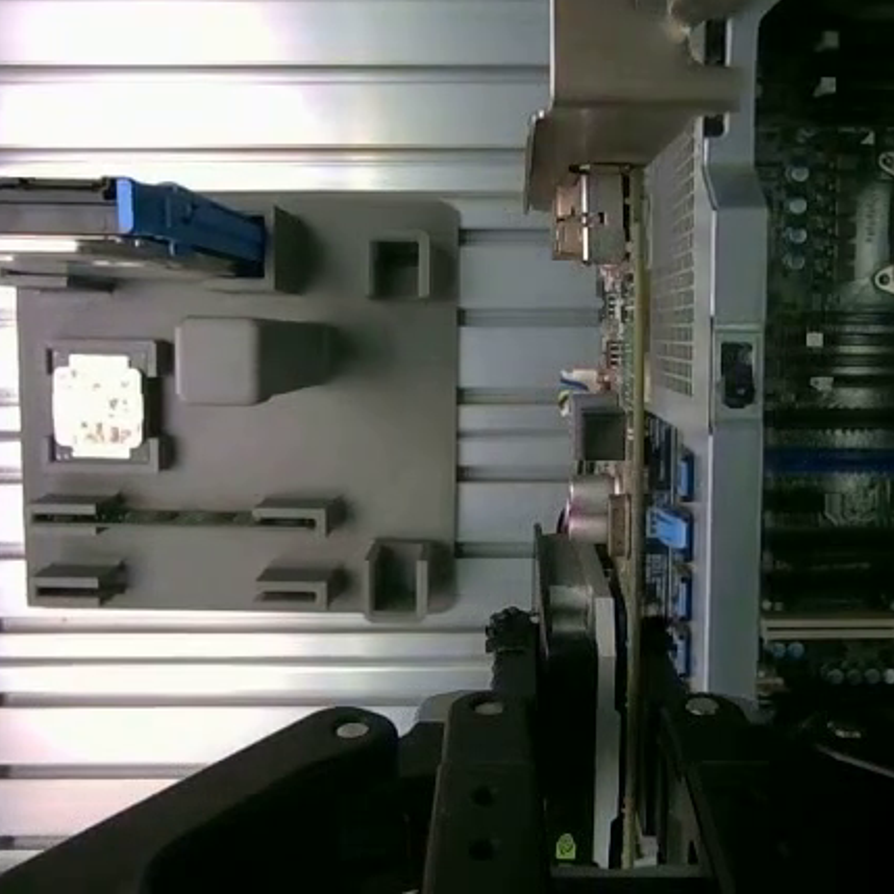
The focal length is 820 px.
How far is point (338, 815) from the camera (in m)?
0.09
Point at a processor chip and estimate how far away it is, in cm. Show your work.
Location: (98, 403)
Endpoints: (98, 355), (98, 459)
Span in pixels = 459 − 355 = 104 px
Actual span ≈ 5.0 cm
Distance = focal length × actual span ÷ span in pixels = 820 × 5.0 ÷ 104 = 39.4 cm
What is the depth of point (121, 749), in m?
0.43
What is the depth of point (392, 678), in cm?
42.6
